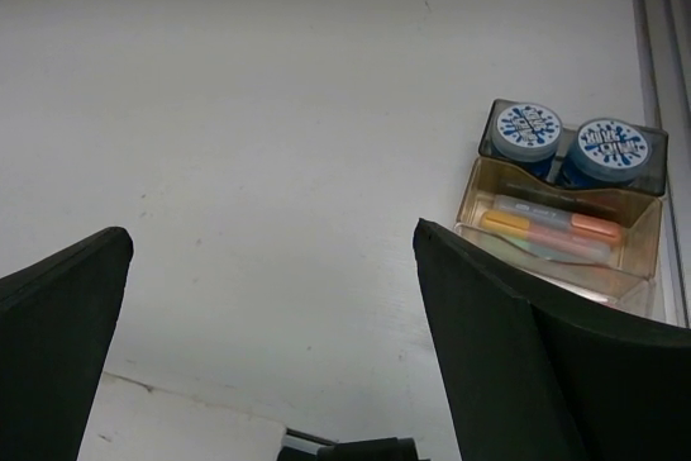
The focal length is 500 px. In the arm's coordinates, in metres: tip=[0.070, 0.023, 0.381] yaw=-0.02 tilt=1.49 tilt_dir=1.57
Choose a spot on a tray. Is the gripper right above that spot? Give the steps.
Tray: pixel (609, 286)
Spot straight below the gripper: (370, 426)
Gap right in the image ≈ 0.233 m
Gap up in the image ≈ 0.106 m
Image right, in the arm's axes = (cos(yaw), sin(yaw)) = (cos(-0.02), sin(-0.02)) = (1.000, -0.020)
Image up, in the arm's axes = (-sin(yaw), cos(yaw)) = (0.020, 1.000)
Move = gap right × image right + gap up × image up = 0.233 × (1.000, -0.020) + 0.106 × (0.020, 1.000) = (0.235, 0.101) m
Target = tip + move = (0.070, 0.023) + (0.235, 0.101) = (0.305, 0.124) m
Distance to move = √(0.235² + 0.101²) = 0.256 m
Lined up (within 0.02 m)? 0.256 ≥ 0.02, so no
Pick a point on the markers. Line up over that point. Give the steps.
Markers: pixel (553, 222)
Spot straight below the gripper: (370, 426)
Gap right in the image ≈ 0.200 m
Gap up in the image ≈ 0.171 m
Image right, in the arm's axes = (cos(yaw), sin(yaw)) = (cos(-0.02), sin(-0.02)) = (1.000, -0.020)
Image up, in the arm's axes = (-sin(yaw), cos(yaw)) = (0.020, 1.000)
Move = gap right × image right + gap up × image up = 0.200 × (1.000, -0.020) + 0.171 × (0.020, 1.000) = (0.203, 0.167) m
Target = tip + move = (0.070, 0.023) + (0.203, 0.167) = (0.273, 0.190) m
Distance to move = √(0.203² + 0.167²) = 0.263 m
Lined up to begin with (within 0.02 m)? 0.263 ≥ 0.02, so no
